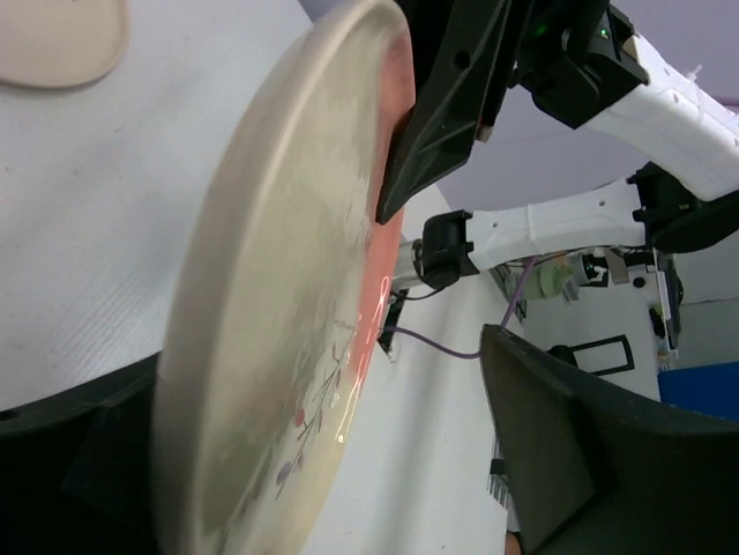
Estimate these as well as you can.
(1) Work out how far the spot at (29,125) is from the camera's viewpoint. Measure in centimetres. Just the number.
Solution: 33.8
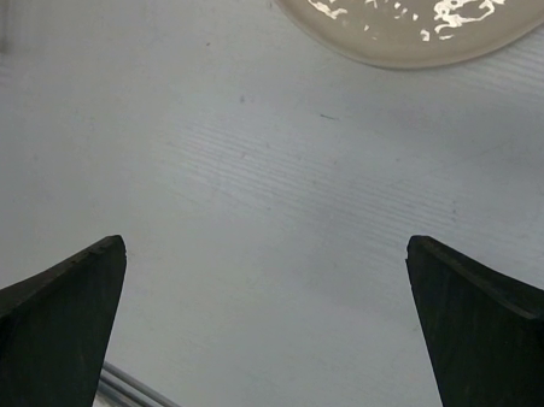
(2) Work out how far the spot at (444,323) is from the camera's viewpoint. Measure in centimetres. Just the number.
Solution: 11.9
